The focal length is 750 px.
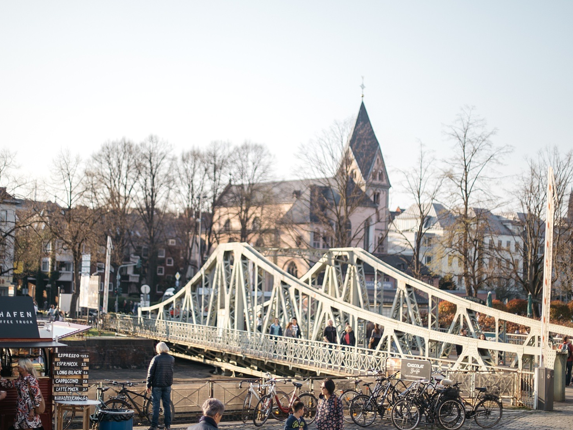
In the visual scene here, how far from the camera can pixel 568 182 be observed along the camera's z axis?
1885 inches

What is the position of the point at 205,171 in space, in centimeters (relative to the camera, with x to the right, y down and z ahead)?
(-705, -375, 6571)

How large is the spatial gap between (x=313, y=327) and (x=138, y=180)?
3917 centimetres

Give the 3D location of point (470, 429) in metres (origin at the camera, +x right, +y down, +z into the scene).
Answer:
(3.57, 4.16, 14.58)

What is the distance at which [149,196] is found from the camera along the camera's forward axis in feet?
206

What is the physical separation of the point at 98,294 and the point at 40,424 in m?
21.9

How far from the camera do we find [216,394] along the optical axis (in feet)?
50.3

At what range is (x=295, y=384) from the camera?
15159 millimetres

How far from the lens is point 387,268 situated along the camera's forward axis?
88.3 feet

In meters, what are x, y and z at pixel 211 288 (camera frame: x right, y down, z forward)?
(-3.62, 3.55, 36.55)

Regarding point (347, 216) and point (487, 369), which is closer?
point (487, 369)

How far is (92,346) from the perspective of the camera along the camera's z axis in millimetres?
33561

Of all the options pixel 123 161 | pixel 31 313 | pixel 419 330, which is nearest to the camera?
pixel 31 313

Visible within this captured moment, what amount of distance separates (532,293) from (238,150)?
108 feet

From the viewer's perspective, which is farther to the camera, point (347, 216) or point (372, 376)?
point (347, 216)

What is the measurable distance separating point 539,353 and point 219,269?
17.8 meters

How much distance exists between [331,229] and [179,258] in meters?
27.8

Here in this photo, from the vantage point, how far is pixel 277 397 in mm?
15287

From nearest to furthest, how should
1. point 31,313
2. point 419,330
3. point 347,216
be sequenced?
point 31,313 → point 419,330 → point 347,216

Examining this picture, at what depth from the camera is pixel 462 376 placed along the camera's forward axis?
57.0 feet

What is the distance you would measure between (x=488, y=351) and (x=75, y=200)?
34466 millimetres

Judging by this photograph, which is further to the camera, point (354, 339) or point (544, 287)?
point (354, 339)

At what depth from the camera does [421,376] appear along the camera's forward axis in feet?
53.4
